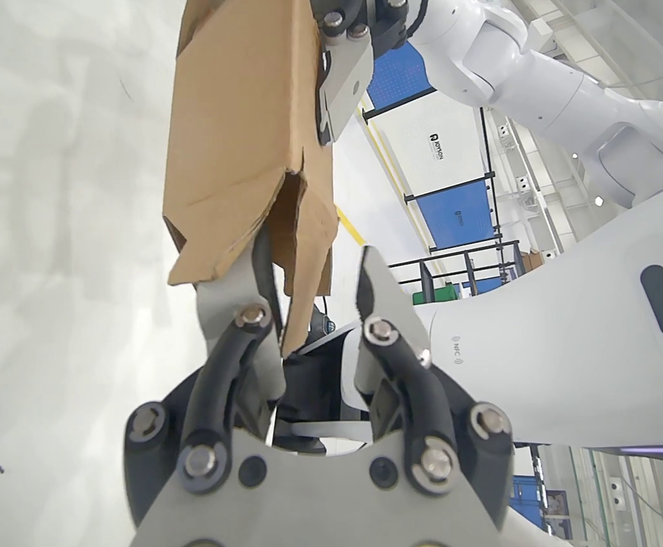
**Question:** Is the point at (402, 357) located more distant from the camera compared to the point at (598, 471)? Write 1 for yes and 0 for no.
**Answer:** 0

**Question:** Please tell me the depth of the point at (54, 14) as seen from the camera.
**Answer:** 19.9 cm

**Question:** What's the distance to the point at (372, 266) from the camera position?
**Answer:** 11.5 cm

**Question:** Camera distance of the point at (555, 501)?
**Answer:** 427.2 cm

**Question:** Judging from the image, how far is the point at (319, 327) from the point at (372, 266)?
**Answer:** 84.1 cm

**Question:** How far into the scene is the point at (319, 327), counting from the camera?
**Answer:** 93.8 cm

